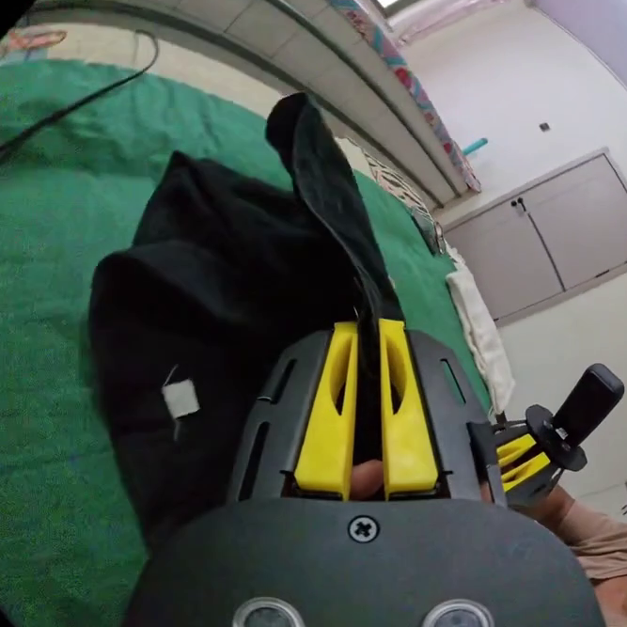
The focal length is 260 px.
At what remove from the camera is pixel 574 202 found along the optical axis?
5.316 feet

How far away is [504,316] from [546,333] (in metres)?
0.487

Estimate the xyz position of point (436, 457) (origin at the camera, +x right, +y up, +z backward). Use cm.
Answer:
(3.2, -4.0, -6.0)

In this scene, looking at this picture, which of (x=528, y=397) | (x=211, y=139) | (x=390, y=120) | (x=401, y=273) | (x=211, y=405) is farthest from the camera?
(x=528, y=397)

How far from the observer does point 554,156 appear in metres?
1.683

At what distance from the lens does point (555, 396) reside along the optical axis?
1.796 metres

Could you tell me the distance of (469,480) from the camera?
5.1 cm

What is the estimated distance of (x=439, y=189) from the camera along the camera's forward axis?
2.279m

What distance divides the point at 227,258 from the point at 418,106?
173.4cm

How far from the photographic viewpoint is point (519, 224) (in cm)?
207.0

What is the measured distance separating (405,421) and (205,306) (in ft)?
0.601

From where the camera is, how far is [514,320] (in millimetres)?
2168

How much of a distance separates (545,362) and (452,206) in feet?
6.505

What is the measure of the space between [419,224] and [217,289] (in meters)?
0.908

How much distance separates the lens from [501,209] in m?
2.182

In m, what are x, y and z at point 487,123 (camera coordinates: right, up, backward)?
(1.804, 2.213, -2.090)

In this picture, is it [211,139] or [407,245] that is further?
[407,245]

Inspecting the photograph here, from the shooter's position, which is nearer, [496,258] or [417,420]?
[417,420]

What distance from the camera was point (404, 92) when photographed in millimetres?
1148

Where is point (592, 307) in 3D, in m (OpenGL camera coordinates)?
(2.605, 0.097, -1.560)

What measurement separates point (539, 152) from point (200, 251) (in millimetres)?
3298

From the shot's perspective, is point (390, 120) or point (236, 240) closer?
point (236, 240)

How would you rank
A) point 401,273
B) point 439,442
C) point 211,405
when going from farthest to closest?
point 401,273 > point 211,405 > point 439,442
